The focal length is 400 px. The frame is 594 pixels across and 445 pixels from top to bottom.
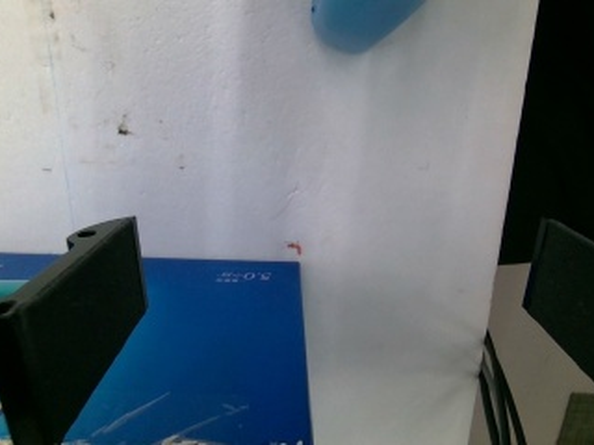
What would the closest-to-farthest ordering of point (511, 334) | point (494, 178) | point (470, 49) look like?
point (470, 49) < point (494, 178) < point (511, 334)

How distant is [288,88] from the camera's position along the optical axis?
0.831 ft

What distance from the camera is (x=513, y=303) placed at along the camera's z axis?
98.8cm

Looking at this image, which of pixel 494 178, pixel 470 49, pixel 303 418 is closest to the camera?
pixel 303 418

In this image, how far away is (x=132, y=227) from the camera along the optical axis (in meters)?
0.093

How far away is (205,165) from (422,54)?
15.5 centimetres

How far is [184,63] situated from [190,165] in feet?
0.207

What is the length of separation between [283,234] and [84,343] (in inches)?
8.15

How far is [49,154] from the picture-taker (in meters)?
0.261

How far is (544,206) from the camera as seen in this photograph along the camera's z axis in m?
0.353

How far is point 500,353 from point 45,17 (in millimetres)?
1137

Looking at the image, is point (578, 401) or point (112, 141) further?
point (578, 401)

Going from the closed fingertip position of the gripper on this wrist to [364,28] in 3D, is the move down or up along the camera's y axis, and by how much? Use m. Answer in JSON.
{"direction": "up", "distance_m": 0.098}

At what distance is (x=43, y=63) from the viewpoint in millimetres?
247

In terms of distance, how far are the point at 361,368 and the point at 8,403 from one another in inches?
10.87

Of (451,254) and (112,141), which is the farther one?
(451,254)

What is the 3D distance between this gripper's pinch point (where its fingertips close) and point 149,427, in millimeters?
88

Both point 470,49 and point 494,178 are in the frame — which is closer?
point 470,49

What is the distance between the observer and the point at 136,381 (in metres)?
0.158

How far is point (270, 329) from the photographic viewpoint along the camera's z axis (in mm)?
198

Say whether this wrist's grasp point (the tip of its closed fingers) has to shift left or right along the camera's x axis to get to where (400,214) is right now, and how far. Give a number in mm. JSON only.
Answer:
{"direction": "right", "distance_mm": 60}

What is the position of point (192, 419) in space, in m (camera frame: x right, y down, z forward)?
(-0.036, 0.068, 0.139)

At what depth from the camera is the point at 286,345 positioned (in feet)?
0.605

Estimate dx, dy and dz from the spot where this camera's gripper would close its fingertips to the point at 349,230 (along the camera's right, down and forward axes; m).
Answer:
(0.026, -0.002, 0.165)

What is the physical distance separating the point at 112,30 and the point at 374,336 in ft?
0.883

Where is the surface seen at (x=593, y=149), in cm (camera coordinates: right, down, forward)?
(25.2, -6.2, 33.9)

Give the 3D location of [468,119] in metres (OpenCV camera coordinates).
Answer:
(0.112, -0.067, 0.261)
